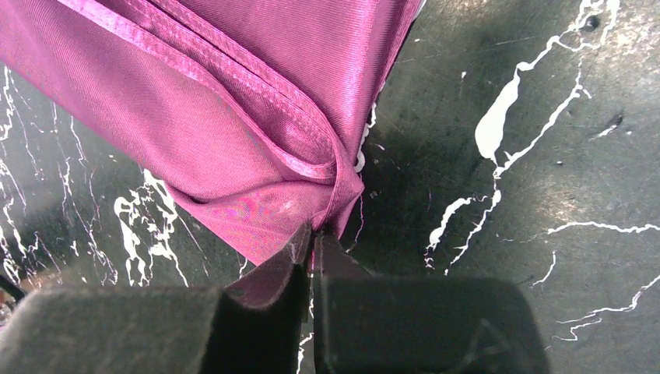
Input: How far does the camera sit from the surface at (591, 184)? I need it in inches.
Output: Approximately 4.1 in.
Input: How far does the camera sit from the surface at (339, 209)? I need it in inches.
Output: Approximately 5.5 in.
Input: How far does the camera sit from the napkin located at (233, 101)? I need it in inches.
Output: Approximately 5.7 in.
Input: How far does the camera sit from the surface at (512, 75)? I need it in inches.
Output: Approximately 4.0 in.
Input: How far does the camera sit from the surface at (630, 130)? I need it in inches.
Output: Approximately 3.7 in.
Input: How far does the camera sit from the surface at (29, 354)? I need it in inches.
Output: Approximately 1.1 in.
